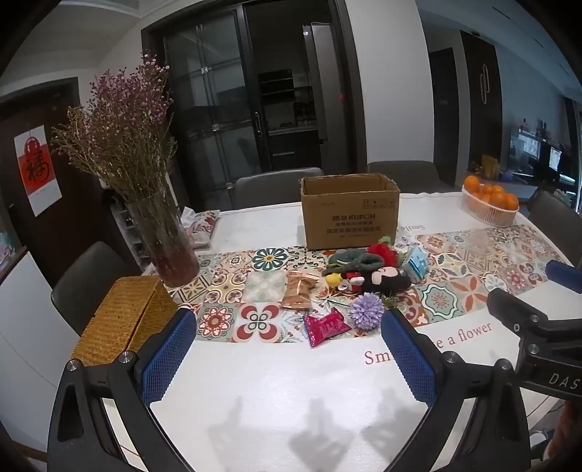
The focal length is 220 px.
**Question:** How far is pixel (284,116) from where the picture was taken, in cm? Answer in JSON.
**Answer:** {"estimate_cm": 331}

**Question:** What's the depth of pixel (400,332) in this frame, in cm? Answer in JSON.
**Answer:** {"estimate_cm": 8}

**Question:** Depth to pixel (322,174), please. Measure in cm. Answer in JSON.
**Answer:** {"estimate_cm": 83}

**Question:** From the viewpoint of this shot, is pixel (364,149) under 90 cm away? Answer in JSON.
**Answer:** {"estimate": false}

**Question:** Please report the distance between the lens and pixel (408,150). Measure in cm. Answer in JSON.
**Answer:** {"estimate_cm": 142}

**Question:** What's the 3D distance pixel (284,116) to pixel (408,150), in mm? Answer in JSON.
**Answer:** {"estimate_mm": 2574}

